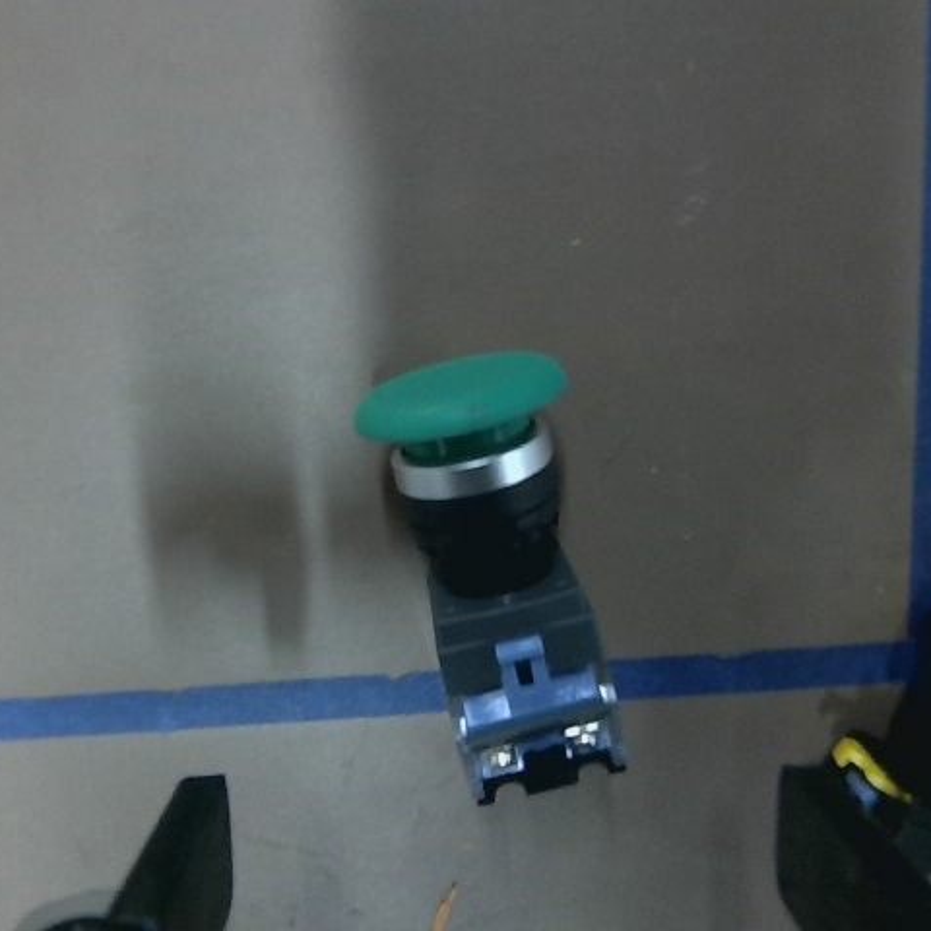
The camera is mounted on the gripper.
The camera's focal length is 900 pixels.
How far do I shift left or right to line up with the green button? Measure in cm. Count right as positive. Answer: -0.6
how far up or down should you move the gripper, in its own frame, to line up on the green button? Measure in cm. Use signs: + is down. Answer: -6.8
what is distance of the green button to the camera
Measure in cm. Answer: 14.8
